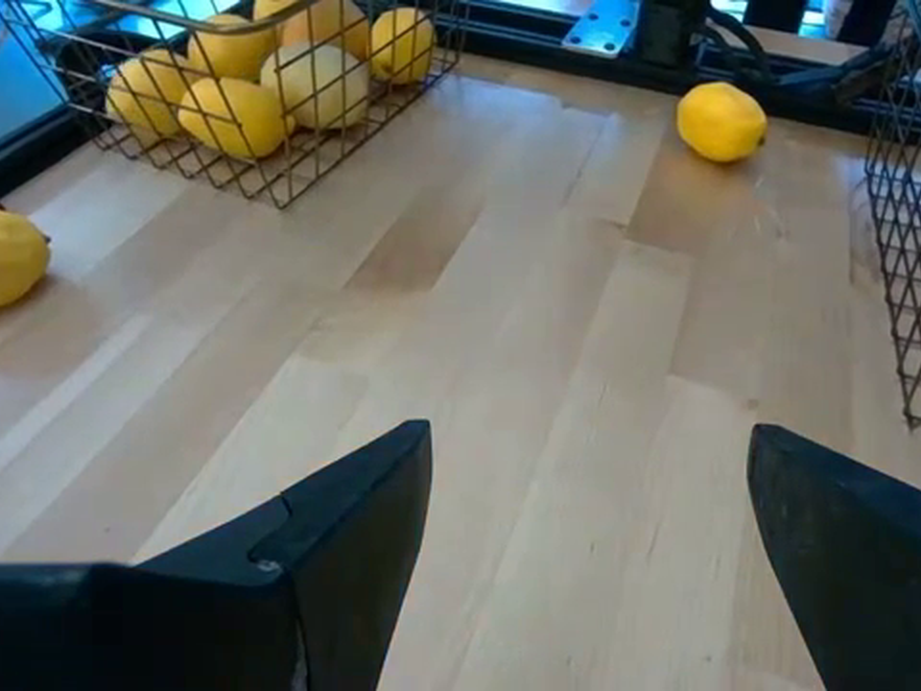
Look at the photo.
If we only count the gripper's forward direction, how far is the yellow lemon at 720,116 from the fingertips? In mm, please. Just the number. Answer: 362
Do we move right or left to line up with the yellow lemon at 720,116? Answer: right
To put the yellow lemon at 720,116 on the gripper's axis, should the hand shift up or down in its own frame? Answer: up
